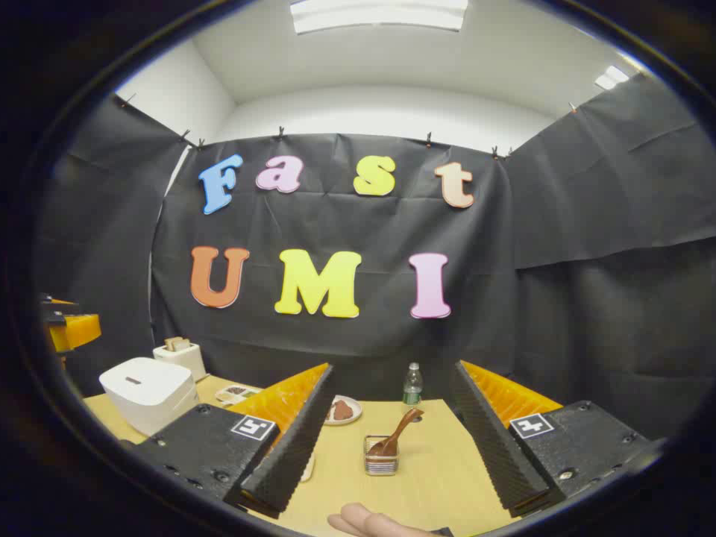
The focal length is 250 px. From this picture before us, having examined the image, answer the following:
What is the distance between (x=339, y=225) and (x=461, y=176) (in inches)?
28.26

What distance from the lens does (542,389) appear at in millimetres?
640

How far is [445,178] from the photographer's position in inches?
44.08

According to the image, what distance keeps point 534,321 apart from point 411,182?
0.969m

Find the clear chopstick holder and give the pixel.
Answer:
[382, 459]

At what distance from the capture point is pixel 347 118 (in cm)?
123.3

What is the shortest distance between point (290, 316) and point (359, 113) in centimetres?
141.3

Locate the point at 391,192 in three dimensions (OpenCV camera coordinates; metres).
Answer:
(0.159, -0.429, 1.124)

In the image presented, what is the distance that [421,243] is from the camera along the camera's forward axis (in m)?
1.050

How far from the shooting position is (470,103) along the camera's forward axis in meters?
1.327

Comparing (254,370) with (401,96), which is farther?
(401,96)

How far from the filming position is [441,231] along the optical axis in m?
1.056

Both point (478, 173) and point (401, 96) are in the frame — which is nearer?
point (478, 173)

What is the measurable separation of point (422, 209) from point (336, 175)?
47.5cm

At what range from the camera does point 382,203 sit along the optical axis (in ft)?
3.622

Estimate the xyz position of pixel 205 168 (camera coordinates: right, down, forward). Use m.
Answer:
(-0.943, -0.668, 1.106)

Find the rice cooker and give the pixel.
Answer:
[149, 391]

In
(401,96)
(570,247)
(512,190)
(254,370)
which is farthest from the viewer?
(401,96)

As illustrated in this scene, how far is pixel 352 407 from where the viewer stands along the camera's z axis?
2.356 ft
